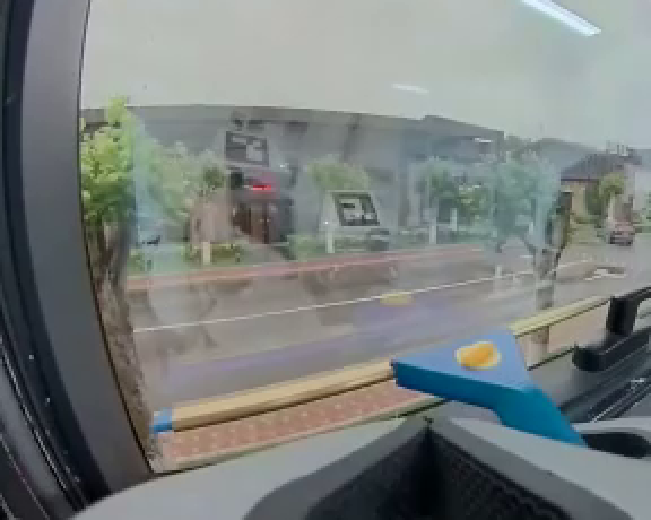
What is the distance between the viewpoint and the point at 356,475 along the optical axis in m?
0.075

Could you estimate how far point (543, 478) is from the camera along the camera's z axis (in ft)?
0.191

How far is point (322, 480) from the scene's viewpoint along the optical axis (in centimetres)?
7.4

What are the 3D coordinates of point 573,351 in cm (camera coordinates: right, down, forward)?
(21.3, 8.5, 24.2)

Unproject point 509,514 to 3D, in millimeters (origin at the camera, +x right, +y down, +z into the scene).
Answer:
(39, 61, 60)

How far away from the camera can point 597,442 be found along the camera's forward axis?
122mm

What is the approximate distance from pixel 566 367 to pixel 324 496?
0.264m

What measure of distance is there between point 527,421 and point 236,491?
0.442ft

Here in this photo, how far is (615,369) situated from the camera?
21.5cm

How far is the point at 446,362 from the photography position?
173 mm

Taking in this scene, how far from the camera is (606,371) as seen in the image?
0.704 ft

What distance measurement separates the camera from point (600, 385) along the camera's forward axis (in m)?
0.204

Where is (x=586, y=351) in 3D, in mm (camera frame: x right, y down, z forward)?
(213, 80, 224)

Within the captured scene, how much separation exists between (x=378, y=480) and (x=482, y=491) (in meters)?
0.027

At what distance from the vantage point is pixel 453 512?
0.084 m

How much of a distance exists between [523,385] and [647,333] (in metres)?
0.238
